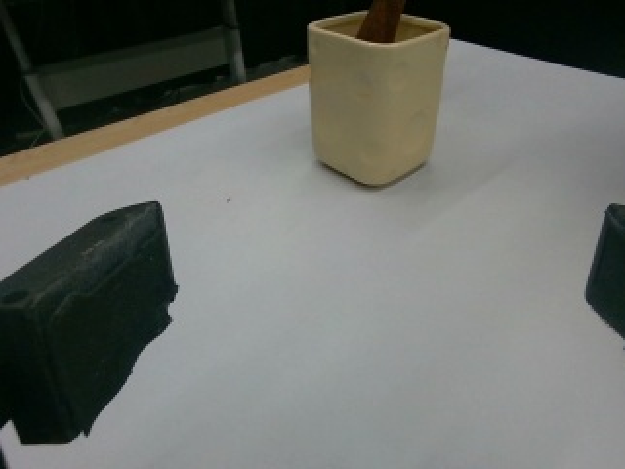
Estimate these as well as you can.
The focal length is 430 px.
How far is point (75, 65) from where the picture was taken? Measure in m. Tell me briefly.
The depth is 1.524 m.
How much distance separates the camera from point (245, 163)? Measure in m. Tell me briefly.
It's roughly 0.376 m from the lens.
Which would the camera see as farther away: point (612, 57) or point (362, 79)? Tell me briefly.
Looks like point (612, 57).
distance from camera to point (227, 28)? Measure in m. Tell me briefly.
It's roughly 1.730 m from the lens.
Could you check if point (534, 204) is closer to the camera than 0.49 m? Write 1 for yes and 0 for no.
1
